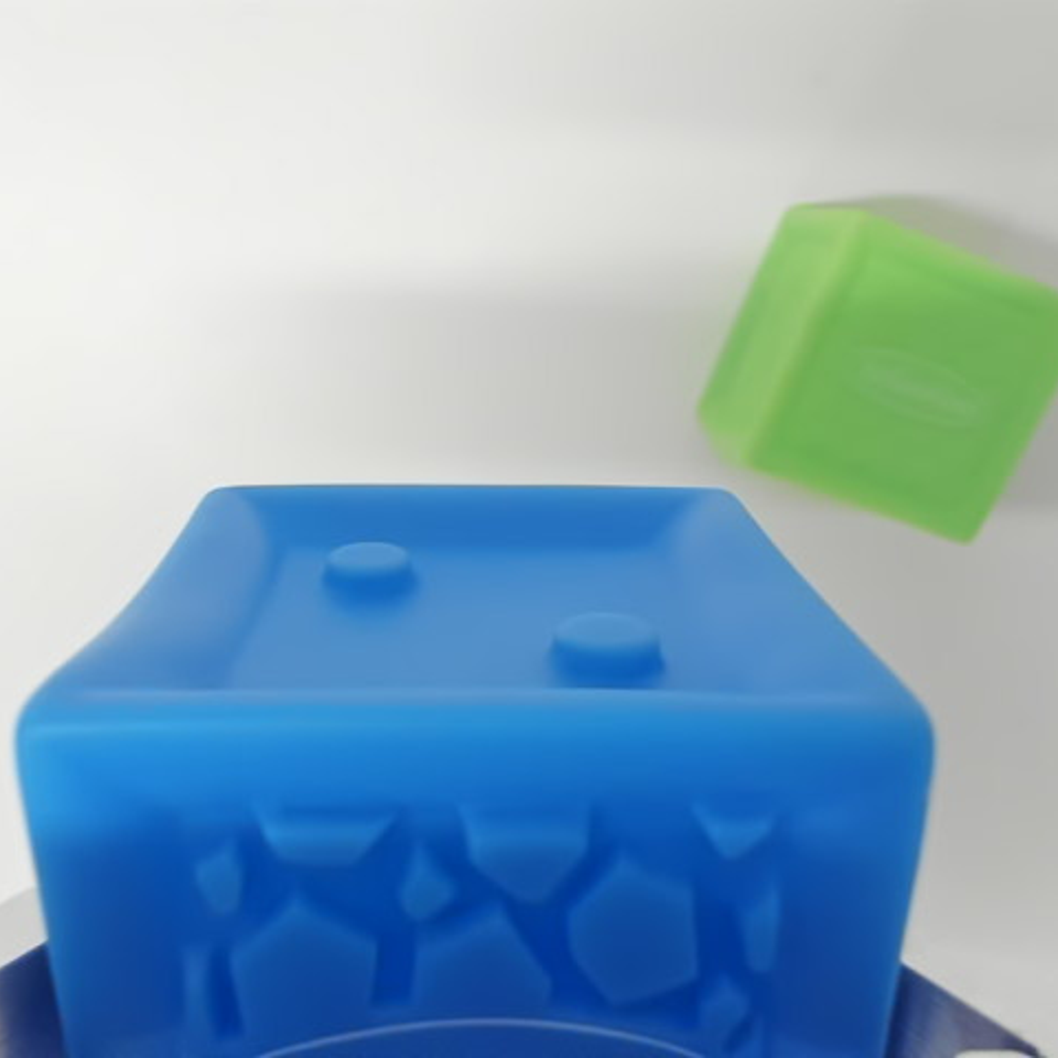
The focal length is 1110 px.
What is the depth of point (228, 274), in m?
0.276
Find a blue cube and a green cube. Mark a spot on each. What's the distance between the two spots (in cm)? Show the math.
Blue cube: at (439, 772), depth ≈ 6.9 cm
Green cube: at (891, 369), depth ≈ 23.0 cm
Gap across the image ≈ 9.8 cm
Depth gap = 23.0 - 6.9 = 16.1 cm
Distance = √(gap across the image² + depth gap²) = √(9.8² + 16.1²) = 18.8 cm
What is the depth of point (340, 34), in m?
0.261
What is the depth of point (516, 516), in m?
0.103
